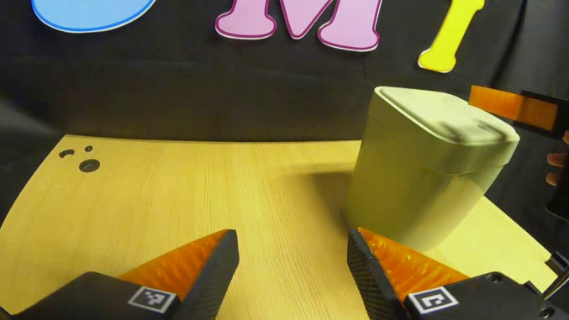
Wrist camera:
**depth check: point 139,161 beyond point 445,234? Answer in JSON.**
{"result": true}

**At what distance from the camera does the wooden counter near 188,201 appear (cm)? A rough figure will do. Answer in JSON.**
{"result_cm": 51}

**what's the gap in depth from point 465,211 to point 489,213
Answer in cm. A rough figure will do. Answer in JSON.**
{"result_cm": 17}

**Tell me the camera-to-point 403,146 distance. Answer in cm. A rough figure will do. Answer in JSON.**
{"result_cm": 34}

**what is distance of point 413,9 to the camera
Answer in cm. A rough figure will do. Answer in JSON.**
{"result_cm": 48}

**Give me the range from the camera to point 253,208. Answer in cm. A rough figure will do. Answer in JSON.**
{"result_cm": 52}

